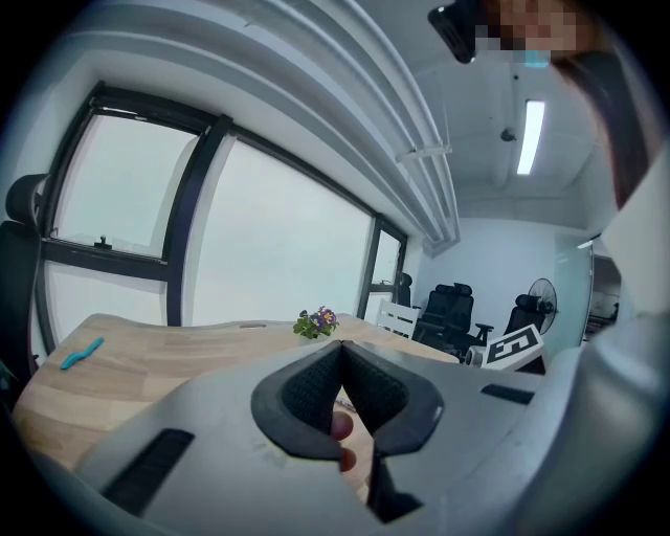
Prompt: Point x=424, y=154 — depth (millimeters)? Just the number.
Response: 899

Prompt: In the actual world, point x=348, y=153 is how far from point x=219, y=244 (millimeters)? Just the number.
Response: 1008

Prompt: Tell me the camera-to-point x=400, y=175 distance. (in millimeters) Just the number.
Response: 1286

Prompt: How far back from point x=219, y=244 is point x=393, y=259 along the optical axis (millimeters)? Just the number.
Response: 1502

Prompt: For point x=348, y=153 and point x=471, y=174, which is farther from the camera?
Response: point x=471, y=174

